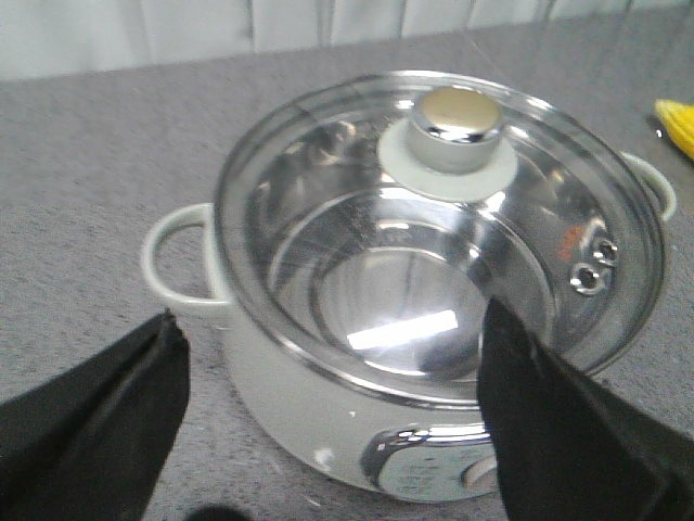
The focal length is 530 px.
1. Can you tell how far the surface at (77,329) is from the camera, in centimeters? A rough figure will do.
38 cm
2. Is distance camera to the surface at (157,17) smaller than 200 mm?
nope
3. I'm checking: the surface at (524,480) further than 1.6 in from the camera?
yep
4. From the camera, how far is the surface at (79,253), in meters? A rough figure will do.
0.43 m
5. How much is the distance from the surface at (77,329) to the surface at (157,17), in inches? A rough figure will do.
14 in
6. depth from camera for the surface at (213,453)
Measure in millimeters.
333 mm
